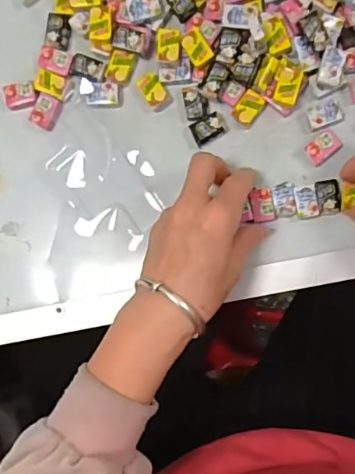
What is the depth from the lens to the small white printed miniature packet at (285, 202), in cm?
38.9
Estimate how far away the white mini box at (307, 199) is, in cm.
38.7
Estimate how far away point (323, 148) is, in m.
0.38
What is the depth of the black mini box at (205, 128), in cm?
38.9
